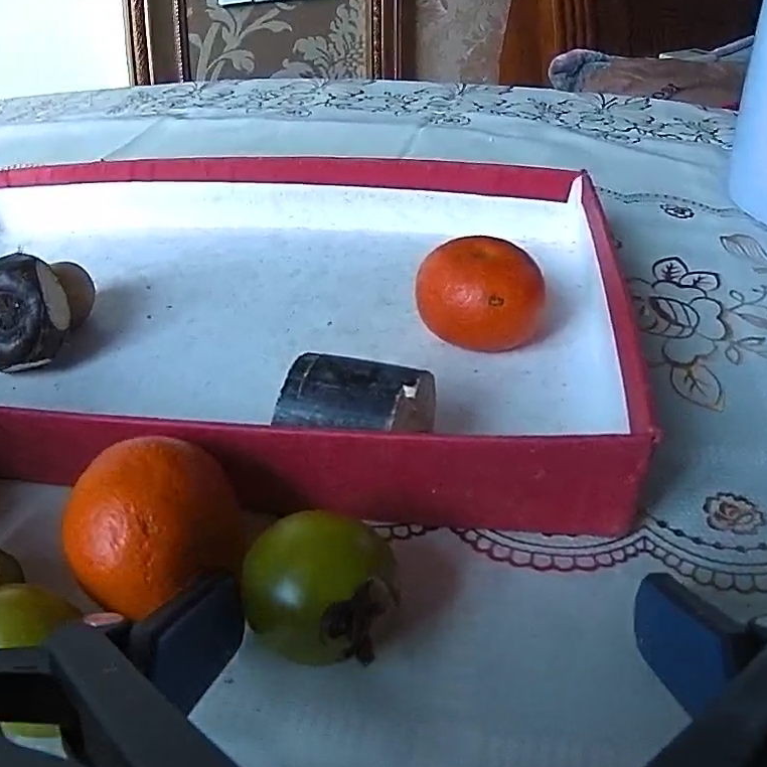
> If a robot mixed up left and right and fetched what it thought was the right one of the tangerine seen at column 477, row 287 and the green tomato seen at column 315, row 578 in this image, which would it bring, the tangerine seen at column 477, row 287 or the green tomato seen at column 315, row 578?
the green tomato
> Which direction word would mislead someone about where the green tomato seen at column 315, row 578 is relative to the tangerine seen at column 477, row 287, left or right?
right
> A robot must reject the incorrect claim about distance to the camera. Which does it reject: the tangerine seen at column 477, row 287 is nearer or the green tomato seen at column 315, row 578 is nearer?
the tangerine is nearer
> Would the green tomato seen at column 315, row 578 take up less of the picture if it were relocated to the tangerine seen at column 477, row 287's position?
yes
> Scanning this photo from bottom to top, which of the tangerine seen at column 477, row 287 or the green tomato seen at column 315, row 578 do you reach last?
the tangerine
